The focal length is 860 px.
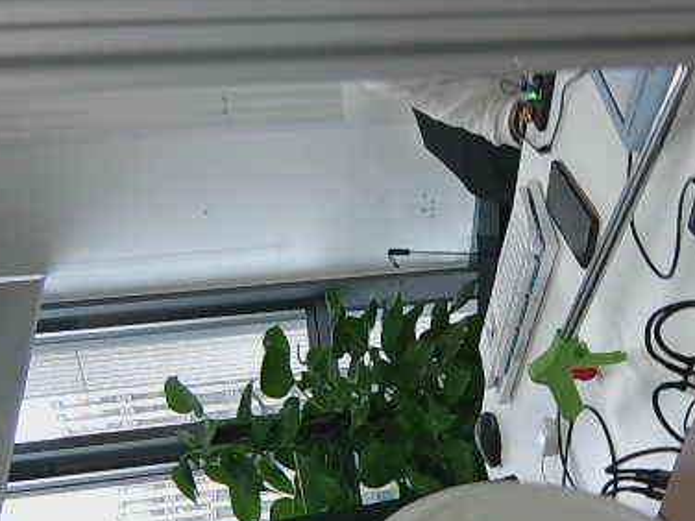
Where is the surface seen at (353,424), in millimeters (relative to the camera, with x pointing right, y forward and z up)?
(24, 3056, -580)

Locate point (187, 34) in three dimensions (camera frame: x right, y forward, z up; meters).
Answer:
(-0.067, 0.379, 0.096)

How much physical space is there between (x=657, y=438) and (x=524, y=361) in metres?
0.497

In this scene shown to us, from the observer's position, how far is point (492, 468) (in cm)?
165.6

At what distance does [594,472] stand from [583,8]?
0.837m

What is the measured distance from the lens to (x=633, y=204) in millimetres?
774

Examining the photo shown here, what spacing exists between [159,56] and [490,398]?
1.344 meters

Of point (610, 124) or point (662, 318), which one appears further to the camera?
point (610, 124)

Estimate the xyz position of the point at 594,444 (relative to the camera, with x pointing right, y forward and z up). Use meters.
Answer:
(0.321, 1.090, -0.240)

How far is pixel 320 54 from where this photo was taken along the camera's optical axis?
39.2cm

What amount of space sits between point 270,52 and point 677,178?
54.9cm

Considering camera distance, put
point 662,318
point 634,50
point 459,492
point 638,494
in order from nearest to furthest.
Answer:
point 459,492
point 634,50
point 662,318
point 638,494

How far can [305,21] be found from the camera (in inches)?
14.98

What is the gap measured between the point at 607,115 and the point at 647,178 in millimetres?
236

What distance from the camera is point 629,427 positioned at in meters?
0.971

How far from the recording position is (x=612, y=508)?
130 millimetres

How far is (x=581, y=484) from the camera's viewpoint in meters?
1.149

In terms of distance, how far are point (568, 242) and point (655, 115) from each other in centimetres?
34.8

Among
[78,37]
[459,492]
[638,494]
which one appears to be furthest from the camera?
[638,494]

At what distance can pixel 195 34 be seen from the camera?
0.380m

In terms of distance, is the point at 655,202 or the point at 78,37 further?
the point at 655,202

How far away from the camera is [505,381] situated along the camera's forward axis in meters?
1.437

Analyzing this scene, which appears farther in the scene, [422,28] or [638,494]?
[638,494]
